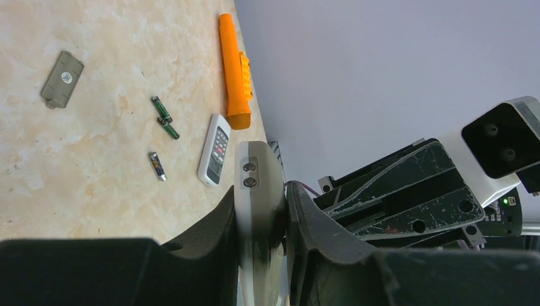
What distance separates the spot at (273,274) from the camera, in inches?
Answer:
approx. 4.7 in
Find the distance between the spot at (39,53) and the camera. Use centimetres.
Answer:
approx. 26.9 cm
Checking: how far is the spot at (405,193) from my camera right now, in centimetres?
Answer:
approx. 19.9 cm
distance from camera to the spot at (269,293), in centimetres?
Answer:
approx. 11.8 cm
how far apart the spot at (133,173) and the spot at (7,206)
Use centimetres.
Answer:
approx. 13.7 cm
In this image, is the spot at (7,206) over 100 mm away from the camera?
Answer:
yes
